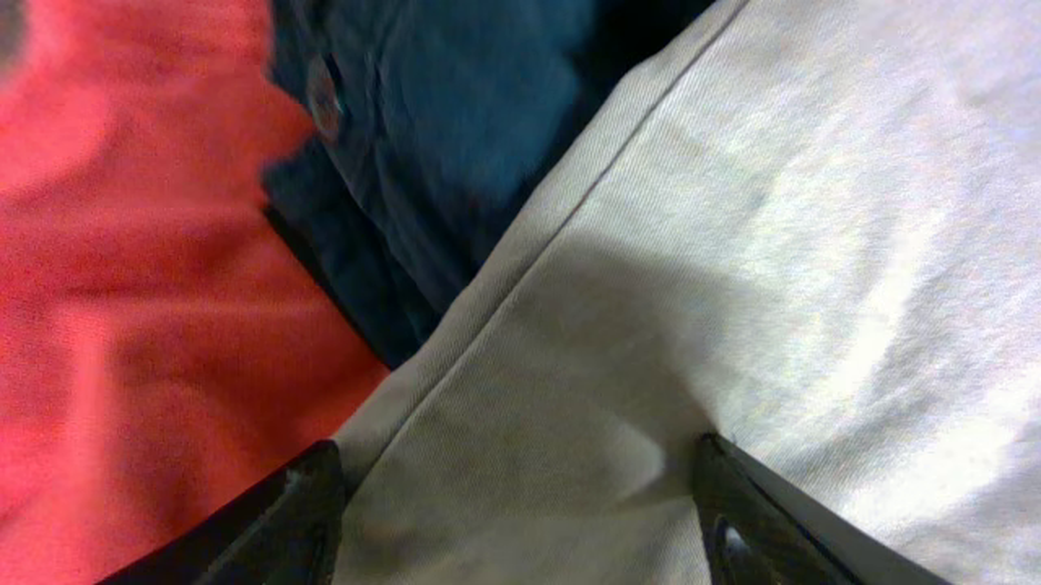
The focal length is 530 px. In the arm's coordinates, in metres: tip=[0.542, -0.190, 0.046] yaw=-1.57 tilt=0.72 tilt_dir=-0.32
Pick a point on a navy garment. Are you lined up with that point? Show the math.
Navy garment: at (479, 78)
Where the gripper would land, going straight down: (513, 483)
Gap right in the image: about -0.011 m
Gap up in the image: about 0.071 m
Image right, in the arm's axes = (cos(yaw), sin(yaw)) = (cos(-1.57), sin(-1.57)) = (0.001, -1.000)
Image up, in the arm's axes = (-sin(yaw), cos(yaw)) = (1.000, 0.001)
Move = gap right * image right + gap up * image up = -0.011 * (0.001, -1.000) + 0.071 * (1.000, 0.001) = (0.071, 0.011) m
Target = tip + move = (0.542, -0.190) + (0.071, 0.011) = (0.613, -0.179) m
Distance to move = sqrt(0.071^2 + 0.011^2) = 0.072 m
Lined up (within 0.02 m)? 0.072 >= 0.02, so no
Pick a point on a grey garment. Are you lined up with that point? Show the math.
Grey garment: at (757, 281)
Where the gripper would land, going straight down: (513, 483)
Gap right in the image: about 0.040 m
Gap up in the image: about 0.036 m
Image right, in the arm's axes = (cos(yaw), sin(yaw)) = (cos(-1.57), sin(-1.57)) = (0.001, -1.000)
Image up, in the arm's axes = (-sin(yaw), cos(yaw)) = (1.000, 0.001)
Move = gap right * image right + gap up * image up = 0.040 * (0.001, -1.000) + 0.036 * (1.000, 0.001) = (0.036, -0.040) m
Target = tip + move = (0.542, -0.190) + (0.036, -0.040) = (0.578, -0.230) m
Distance to move = sqrt(0.036^2 + (-0.040)^2) = 0.054 m
Lined up (within 0.02 m)? 0.054 >= 0.02, so no
